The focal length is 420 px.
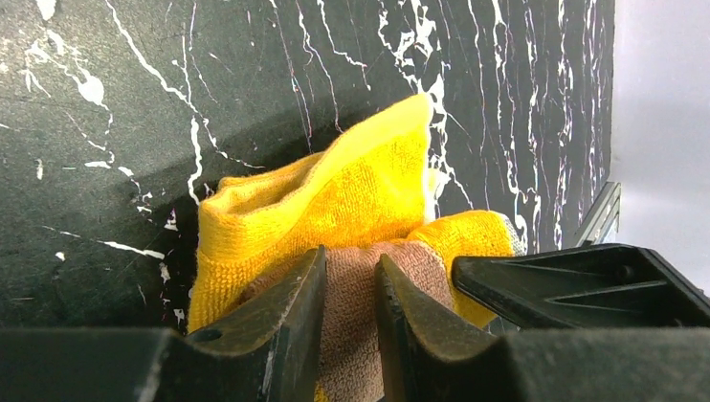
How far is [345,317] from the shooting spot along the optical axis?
13.6cm

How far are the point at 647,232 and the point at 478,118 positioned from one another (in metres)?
0.596

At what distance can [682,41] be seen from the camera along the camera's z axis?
56.0cm

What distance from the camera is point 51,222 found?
0.101m

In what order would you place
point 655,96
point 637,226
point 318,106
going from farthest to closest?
1. point 637,226
2. point 655,96
3. point 318,106

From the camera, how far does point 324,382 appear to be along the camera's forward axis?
0.130 metres

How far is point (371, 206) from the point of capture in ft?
0.539

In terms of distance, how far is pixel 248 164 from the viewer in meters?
0.143

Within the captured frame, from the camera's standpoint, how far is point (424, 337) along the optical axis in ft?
0.245

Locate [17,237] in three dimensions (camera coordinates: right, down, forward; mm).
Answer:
(-80, 9, 96)

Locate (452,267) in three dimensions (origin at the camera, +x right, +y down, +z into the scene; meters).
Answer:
(0.040, 0.028, 0.172)

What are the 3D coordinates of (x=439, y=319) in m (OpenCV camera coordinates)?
(0.018, 0.025, 0.088)

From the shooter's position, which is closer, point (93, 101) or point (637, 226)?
point (93, 101)

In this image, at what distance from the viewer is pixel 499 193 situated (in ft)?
1.036

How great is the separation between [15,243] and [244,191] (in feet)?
0.185

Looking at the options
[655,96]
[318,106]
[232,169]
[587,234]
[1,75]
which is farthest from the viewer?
[655,96]

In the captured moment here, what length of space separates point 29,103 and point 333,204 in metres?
0.091

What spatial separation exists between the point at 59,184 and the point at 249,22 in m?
0.077

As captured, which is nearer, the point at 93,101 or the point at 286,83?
the point at 93,101

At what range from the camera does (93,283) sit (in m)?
0.109

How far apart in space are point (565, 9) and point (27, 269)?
0.458 m

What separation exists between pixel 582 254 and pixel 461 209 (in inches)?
3.90

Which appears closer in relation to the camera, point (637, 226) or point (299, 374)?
point (299, 374)
